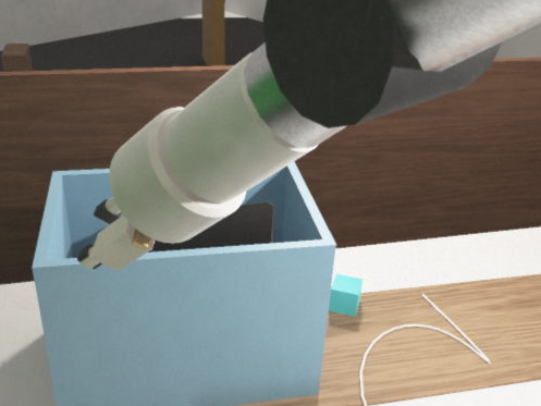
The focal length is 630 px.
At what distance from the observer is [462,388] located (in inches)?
30.88

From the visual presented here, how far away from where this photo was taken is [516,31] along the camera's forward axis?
9.18 inches

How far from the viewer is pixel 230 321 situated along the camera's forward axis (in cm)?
68.0

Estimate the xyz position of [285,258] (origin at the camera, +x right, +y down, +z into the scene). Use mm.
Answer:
(16, 58, 652)

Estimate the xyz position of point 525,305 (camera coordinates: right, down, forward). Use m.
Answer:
(0.383, 0.154, 0.934)

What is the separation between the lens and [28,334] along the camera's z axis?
83.8 centimetres

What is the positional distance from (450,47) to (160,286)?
1.497 ft

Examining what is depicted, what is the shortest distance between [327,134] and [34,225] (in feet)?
3.29

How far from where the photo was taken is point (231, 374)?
720mm

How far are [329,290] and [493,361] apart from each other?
11.63 inches

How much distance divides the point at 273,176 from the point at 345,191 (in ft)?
1.80

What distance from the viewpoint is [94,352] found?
0.67 metres

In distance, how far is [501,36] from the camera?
237 millimetres

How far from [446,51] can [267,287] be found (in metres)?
0.45

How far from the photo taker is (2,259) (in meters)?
1.23

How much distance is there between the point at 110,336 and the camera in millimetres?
659

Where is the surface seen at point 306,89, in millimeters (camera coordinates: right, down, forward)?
(17, -54, 297)
